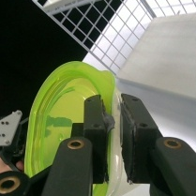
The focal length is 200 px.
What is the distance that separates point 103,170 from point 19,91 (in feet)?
3.973

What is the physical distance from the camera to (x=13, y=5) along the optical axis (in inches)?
41.43

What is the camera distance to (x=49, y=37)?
1192 mm

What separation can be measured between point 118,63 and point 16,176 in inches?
16.46

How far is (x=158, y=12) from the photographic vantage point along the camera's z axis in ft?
1.426

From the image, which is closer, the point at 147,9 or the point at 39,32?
the point at 147,9

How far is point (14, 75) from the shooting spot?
1.158 m

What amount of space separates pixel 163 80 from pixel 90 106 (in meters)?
0.247

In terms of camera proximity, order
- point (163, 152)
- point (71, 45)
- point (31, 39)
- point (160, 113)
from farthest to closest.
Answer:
point (71, 45), point (31, 39), point (160, 113), point (163, 152)

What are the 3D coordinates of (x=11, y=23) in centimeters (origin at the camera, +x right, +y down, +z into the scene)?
(-45.9, -39.4, 107.3)

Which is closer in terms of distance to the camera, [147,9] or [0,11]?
[147,9]

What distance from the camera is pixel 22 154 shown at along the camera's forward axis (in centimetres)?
34.6

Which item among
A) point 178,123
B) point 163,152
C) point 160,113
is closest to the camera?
point 163,152

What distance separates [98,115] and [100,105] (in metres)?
0.014

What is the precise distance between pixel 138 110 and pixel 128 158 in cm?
2.2

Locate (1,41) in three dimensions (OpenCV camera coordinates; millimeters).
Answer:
(-514, -299, 1072)

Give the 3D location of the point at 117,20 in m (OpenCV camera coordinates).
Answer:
(0.054, -0.212, 0.559)

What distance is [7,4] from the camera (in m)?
1.035

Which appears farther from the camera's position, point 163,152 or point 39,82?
point 39,82

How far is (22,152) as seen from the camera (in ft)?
1.144

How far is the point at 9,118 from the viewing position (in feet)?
1.099

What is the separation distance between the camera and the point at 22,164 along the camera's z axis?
1.112 ft
